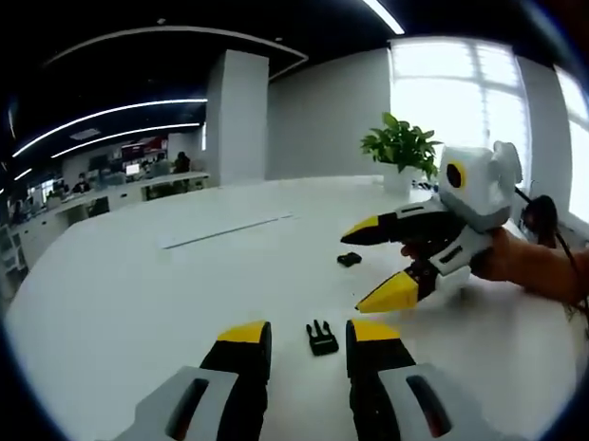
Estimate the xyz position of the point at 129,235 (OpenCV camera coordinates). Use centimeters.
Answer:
(-35.7, 2.9, 32.5)

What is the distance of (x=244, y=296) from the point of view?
0.18 metres

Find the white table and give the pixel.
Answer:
[132,294]

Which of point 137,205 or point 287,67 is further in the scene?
point 287,67

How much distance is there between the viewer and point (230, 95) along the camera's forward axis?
7.489ft

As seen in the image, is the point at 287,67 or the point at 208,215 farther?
the point at 287,67

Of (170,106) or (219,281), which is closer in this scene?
(219,281)

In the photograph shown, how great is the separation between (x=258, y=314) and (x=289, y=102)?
12.571 ft

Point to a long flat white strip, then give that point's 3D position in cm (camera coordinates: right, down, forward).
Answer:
[227,230], at (-12.2, 1.8, 35.3)

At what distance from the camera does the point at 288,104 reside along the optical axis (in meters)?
3.29

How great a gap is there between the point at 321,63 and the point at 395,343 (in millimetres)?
3659

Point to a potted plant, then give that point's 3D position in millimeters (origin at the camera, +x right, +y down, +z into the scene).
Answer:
[403,152], at (442, -285, 704)

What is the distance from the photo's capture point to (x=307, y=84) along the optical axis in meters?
2.87

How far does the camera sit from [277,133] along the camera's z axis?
11.922ft

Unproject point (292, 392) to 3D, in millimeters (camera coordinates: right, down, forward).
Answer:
(-3, 102, 87)

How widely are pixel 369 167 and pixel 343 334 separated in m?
2.56

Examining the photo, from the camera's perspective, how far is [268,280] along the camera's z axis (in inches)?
8.26

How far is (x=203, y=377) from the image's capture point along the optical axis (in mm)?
50

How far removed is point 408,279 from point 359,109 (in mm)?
2779

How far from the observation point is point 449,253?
12.7 centimetres
